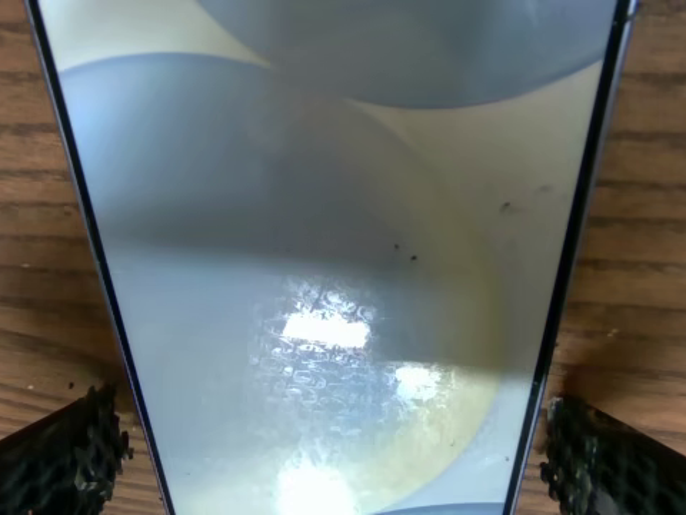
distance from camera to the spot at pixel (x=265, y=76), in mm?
About 64 millimeters from the camera.
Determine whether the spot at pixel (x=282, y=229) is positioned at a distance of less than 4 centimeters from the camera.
no
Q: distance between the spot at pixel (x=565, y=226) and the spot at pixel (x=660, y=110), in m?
Roughly 0.02 meters.
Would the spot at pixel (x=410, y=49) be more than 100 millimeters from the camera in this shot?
no
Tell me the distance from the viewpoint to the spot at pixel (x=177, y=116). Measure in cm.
Roughly 7 centimeters from the viewpoint.
